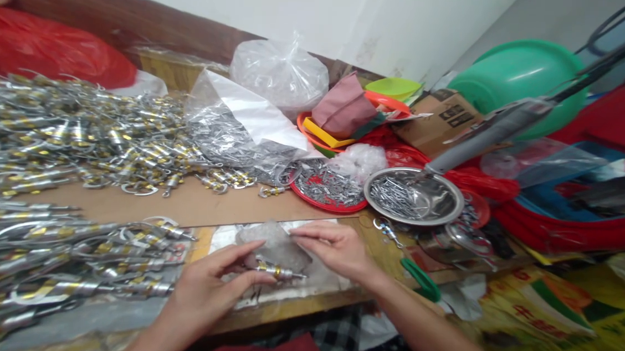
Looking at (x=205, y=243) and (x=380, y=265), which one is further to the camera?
(x=380, y=265)

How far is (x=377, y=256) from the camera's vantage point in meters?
0.368

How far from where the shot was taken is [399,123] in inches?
20.38

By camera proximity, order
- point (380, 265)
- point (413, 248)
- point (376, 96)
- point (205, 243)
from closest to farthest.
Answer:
point (205, 243) < point (380, 265) < point (413, 248) < point (376, 96)

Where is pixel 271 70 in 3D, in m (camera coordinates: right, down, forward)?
(-0.102, -0.350, 0.425)

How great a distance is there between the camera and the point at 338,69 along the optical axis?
613 millimetres

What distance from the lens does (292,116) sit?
0.546m

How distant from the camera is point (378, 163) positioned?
50.9 centimetres

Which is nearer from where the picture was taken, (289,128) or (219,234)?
(219,234)

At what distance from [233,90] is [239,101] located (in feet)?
0.104

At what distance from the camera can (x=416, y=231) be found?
17.17 inches

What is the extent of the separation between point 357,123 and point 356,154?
11.9cm

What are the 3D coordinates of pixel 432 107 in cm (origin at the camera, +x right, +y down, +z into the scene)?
(31.3, -23.9, 46.8)

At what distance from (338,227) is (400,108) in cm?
46.8

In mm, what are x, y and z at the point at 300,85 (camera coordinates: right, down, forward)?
(-31, -319, 457)

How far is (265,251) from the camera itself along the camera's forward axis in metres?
0.252

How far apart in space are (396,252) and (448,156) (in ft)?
0.914

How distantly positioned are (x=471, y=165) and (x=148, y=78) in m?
1.086

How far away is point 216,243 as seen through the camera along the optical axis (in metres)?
0.287

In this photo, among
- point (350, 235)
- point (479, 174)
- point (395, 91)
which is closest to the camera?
point (350, 235)

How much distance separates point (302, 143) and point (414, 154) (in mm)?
365

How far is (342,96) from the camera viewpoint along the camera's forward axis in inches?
16.61
